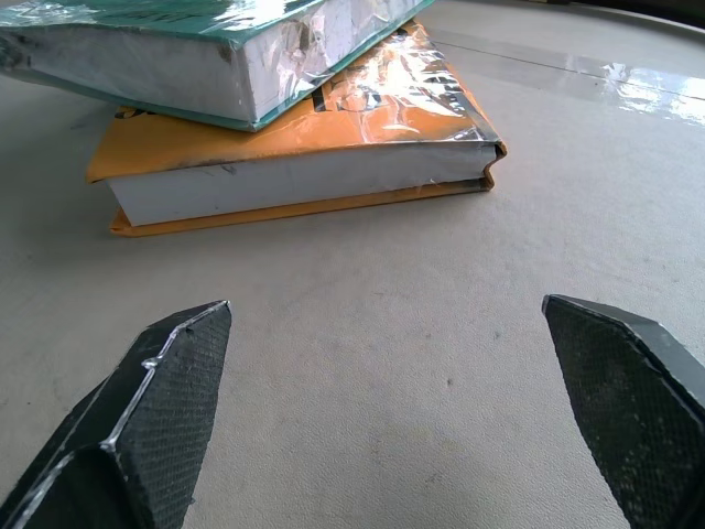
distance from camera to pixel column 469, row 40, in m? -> approximately 0.300 m
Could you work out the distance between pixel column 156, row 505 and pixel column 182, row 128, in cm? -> approximately 14.7 cm
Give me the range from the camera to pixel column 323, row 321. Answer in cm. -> approximately 14.2 cm
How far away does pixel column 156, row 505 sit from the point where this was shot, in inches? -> approximately 2.5 in
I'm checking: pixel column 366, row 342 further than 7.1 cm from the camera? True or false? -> true
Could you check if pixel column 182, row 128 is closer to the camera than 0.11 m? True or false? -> false
